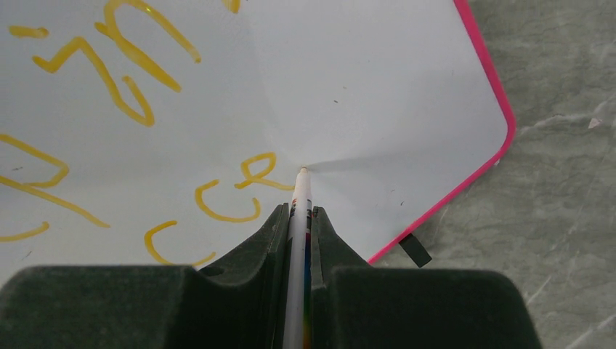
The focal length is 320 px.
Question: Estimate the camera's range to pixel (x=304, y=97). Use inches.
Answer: 6.7 inches

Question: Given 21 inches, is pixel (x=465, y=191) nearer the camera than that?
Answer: yes

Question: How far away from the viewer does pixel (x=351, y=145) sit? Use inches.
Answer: 7.6 inches

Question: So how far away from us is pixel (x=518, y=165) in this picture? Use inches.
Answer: 9.9 inches

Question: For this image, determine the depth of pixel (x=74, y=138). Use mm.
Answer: 151 millimeters

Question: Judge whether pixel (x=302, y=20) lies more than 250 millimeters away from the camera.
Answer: no

